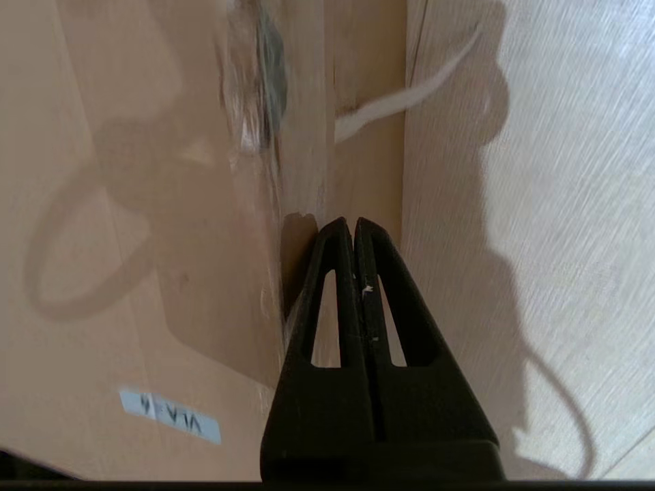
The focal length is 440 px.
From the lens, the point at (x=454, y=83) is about 22 centimeters away.
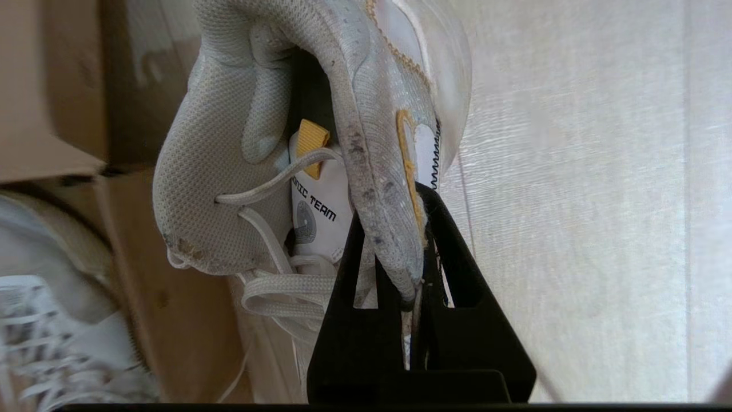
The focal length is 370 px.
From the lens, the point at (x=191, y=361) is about 27 centimeters away.
